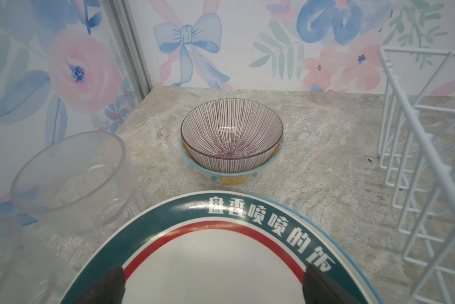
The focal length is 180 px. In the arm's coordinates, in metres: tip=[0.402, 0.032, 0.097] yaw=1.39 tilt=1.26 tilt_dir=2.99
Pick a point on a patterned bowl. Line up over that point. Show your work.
Patterned bowl: pixel (231, 129)
Where the gripper would land: (218, 301)
Offset right in the picture ≈ 0.025 m
Offset up in the picture ≈ 0.196 m
Picture right, in the arm's axes = (cos(yaw), sin(yaw)) = (cos(1.39), sin(1.39)) = (0.180, 0.984)
Picture up, in the arm's axes = (-sin(yaw), cos(yaw)) = (-0.984, 0.180)
Move = offset right · picture right + offset up · picture up = 0.025 · (0.180, 0.984) + 0.196 · (-0.984, 0.180) = (-0.188, 0.060) m
Target = tip + move = (0.402, 0.032) + (-0.188, 0.060) = (0.214, 0.092) m
Length of the move = √((-0.188)² + 0.060²) = 0.197 m
Already lined up (within 0.02 m)? 0.197 ≥ 0.02, so no
